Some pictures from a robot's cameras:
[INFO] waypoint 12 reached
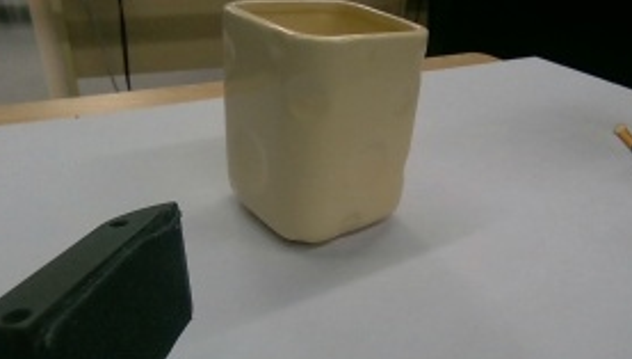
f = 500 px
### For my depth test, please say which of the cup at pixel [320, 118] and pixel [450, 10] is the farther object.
pixel [450, 10]

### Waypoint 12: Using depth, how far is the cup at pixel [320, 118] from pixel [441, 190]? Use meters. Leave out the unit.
0.140

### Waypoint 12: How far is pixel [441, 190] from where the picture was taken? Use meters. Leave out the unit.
0.336

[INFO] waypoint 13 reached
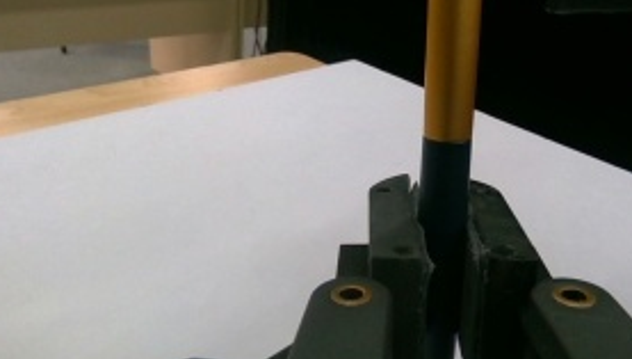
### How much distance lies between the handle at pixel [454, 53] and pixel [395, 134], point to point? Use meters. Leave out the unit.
0.358

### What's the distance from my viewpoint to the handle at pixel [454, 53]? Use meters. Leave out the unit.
0.082

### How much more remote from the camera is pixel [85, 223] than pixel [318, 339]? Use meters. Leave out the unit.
0.232

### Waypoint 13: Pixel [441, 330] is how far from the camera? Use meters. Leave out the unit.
0.092

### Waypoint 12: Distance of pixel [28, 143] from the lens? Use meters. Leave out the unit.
0.368

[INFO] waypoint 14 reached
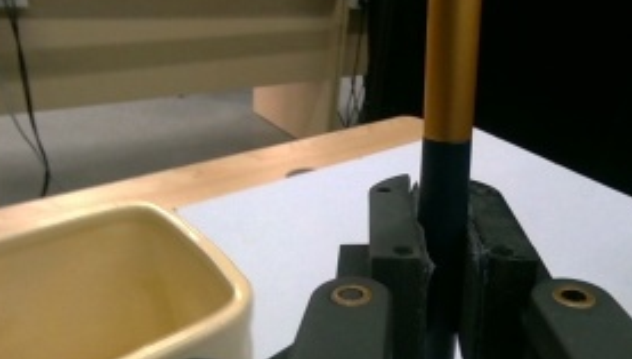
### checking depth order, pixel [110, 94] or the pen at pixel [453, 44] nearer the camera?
pen at pixel [453, 44]

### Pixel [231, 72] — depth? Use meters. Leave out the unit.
1.776

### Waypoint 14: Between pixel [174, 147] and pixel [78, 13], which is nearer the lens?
pixel [78, 13]

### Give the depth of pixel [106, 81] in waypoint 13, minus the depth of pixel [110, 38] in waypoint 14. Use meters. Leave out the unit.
0.713

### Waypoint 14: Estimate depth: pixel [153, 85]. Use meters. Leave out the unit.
1.640

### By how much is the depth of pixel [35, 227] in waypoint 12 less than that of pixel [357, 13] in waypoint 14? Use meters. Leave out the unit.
1.624

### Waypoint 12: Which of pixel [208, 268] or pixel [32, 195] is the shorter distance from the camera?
pixel [208, 268]

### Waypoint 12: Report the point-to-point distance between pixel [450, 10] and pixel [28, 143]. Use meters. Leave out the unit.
1.413

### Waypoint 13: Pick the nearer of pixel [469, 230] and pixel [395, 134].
pixel [469, 230]

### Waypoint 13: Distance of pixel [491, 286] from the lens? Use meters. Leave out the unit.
0.077

